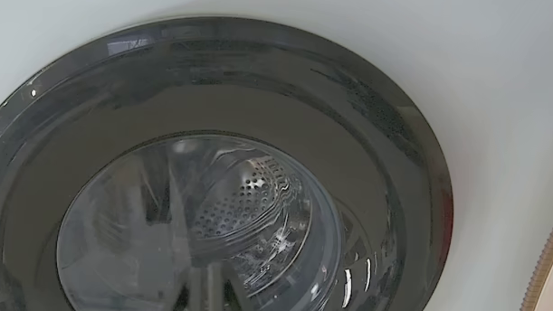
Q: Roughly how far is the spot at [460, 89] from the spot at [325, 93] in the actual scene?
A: 13.8 cm
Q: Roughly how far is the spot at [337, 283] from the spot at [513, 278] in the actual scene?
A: 22.0 cm
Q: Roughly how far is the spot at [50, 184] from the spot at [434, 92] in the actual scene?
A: 34.7 cm
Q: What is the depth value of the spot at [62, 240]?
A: 41.7 cm
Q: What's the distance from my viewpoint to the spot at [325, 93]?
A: 36.8 cm
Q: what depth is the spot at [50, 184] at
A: 35.8 cm
